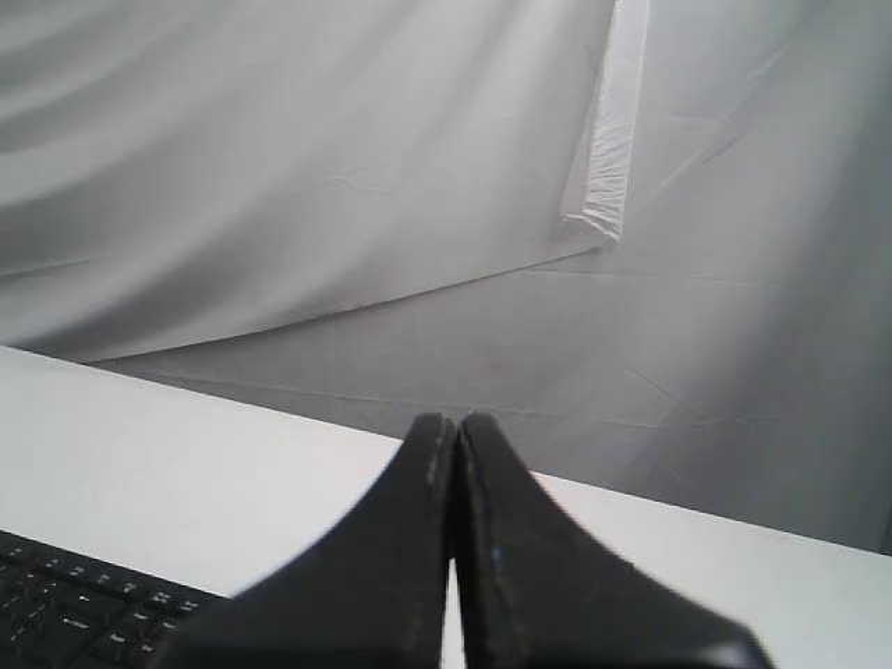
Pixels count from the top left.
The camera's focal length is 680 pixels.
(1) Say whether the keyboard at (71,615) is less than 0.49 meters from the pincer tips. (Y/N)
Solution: Y
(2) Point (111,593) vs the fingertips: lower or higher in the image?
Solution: lower
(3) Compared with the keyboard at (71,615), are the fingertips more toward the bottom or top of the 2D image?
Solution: top
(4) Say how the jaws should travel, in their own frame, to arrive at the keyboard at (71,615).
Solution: left 0.211 meters, down 0.228 meters and forward 0.208 meters
